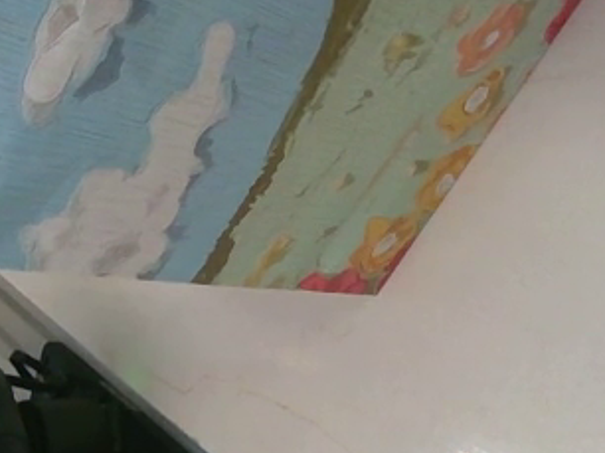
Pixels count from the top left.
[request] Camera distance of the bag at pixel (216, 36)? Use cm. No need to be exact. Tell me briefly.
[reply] 23 cm.
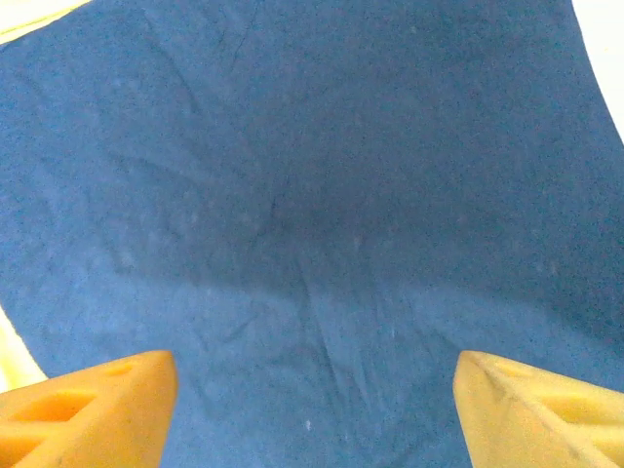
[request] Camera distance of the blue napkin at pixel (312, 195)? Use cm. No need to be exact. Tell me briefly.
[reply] 12 cm.
